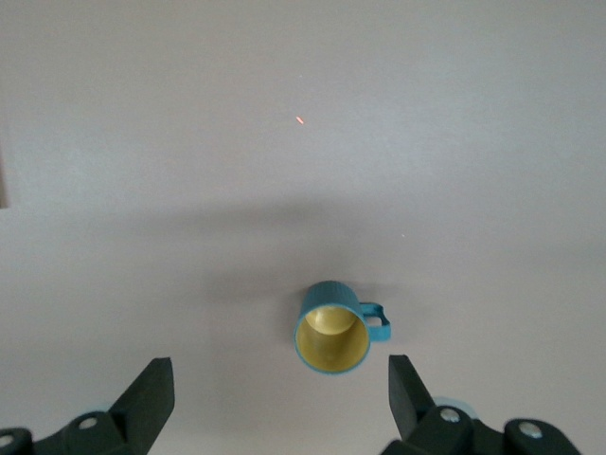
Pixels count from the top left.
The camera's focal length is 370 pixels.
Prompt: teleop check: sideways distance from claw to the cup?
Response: right by 5.3 centimetres

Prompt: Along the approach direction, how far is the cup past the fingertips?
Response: 30.3 centimetres

